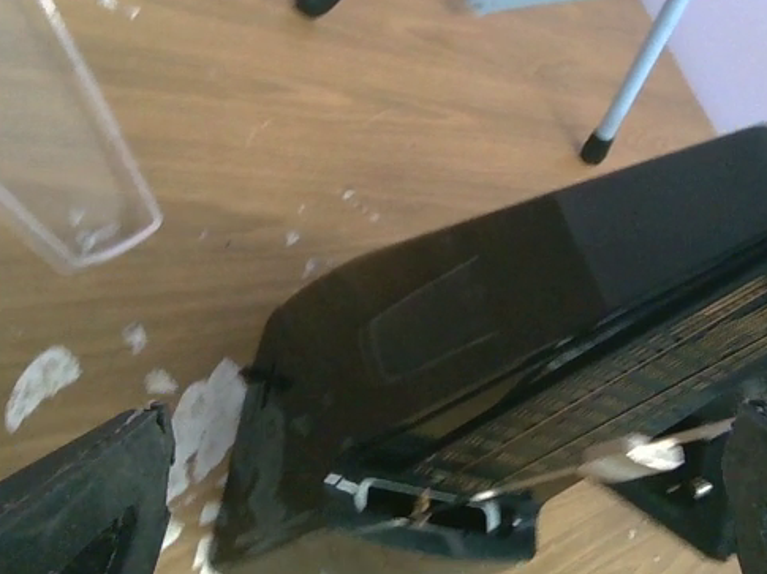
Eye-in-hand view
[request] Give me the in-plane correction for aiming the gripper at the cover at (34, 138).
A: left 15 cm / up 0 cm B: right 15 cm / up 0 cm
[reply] A
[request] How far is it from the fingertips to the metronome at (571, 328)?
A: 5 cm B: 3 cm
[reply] A
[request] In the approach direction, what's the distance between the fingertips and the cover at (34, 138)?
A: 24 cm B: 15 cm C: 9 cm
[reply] B
